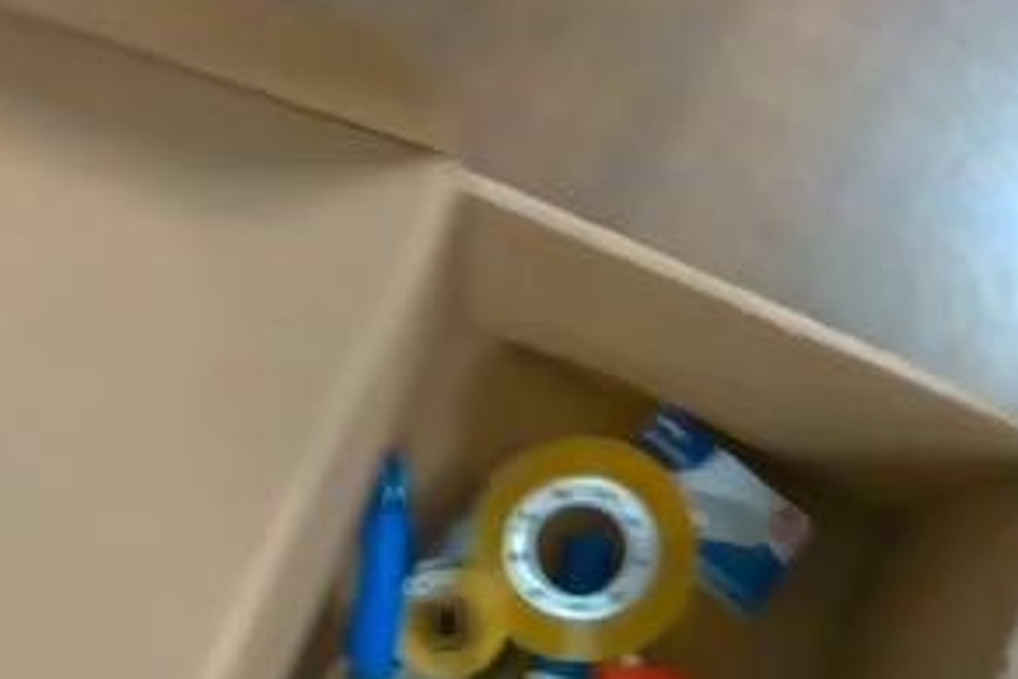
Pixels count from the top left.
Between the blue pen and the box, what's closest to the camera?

the box

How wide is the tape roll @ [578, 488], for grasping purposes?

5.4 cm

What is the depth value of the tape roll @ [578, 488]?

28.1 cm

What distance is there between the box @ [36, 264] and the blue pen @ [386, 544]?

10.5 cm

